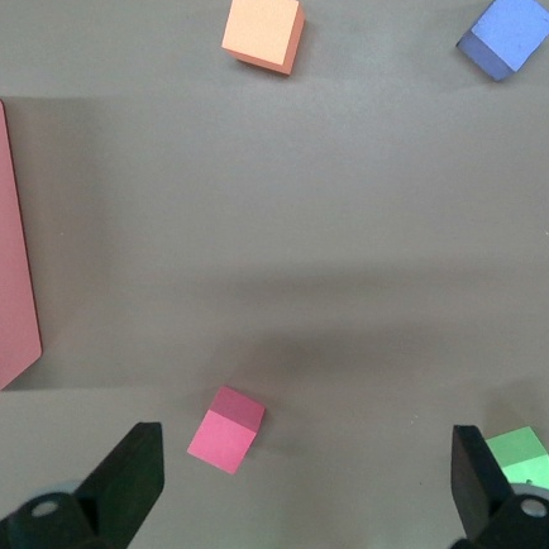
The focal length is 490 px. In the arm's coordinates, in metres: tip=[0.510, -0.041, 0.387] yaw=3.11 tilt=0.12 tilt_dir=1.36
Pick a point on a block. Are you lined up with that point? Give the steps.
Block: at (515, 24)
Going straight down, the gripper lands at: (339, 232)
Gap right in the picture ≈ 0.169 m
Gap up in the picture ≈ 0.204 m
Picture right, in the arm's axes = (cos(yaw), sin(yaw)) = (cos(3.11), sin(3.11)) = (-1.000, 0.032)
Picture up, in the arm's axes = (-sin(yaw), cos(yaw)) = (-0.032, -1.000)
Move = gap right × picture right + gap up × picture up = 0.169 × (-1.000, 0.032) + 0.204 × (-0.032, -1.000) = (-0.176, -0.199) m
Target = tip + move = (0.510, -0.041) + (-0.176, -0.199) = (0.334, -0.240) m
Length of the move = √((-0.176)² + (-0.199)²) = 0.266 m
Lined up (within 0.02 m)? 0.266 ≥ 0.02, so no
